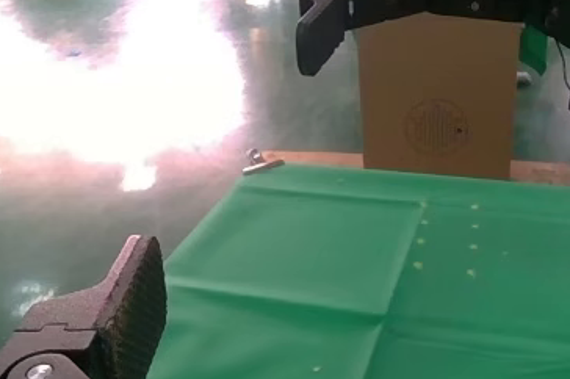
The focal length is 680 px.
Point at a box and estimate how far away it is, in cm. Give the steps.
Location: (434, 58)
Opposite edges: (361, 89), (514, 100)
Apparent size = √((514 - 361)² + (100 - 89)²) = 153 px
True size ≈ 35.5 cm
Distance from the camera = focal length × true size / apparent size = 680 × 35.5 / 153 = 157.8 cm
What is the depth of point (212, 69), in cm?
297.1
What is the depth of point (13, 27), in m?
3.474
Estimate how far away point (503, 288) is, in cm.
85.0
